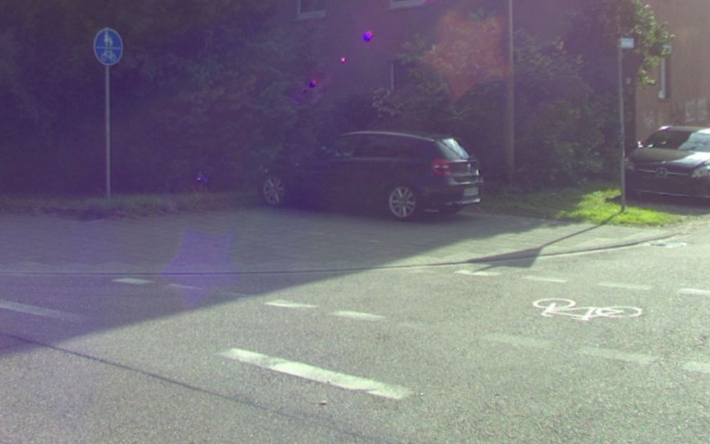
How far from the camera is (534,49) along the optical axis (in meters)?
18.4

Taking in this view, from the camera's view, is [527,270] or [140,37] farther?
[140,37]

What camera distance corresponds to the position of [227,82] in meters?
16.5

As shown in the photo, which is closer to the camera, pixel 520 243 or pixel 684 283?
pixel 684 283

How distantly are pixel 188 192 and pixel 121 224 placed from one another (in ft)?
12.5

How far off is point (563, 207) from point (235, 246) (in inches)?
282

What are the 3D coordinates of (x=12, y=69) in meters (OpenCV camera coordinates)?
(-6.54, -2.78, 15.25)

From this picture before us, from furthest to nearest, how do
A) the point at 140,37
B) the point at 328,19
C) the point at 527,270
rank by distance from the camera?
1. the point at 328,19
2. the point at 140,37
3. the point at 527,270

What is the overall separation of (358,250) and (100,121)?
8914 millimetres

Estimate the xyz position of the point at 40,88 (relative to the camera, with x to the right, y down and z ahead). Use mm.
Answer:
(-6318, -2573, 16162)

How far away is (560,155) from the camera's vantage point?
54.7ft

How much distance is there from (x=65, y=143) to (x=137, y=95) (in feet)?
6.23

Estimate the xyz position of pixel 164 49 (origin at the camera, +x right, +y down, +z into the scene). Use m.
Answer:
(-4.46, -3.89, 19.03)

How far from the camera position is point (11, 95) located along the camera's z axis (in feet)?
49.9

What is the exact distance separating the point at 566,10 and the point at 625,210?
7.93m

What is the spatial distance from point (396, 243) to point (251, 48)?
8.56 meters

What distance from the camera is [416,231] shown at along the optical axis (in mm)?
12897

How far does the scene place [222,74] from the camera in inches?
647

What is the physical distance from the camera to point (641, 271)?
9496mm

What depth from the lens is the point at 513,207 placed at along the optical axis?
15.6 meters

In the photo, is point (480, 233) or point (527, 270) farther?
point (480, 233)

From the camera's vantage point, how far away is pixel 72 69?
1531 cm

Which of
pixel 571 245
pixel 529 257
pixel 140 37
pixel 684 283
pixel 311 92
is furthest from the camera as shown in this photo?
pixel 311 92
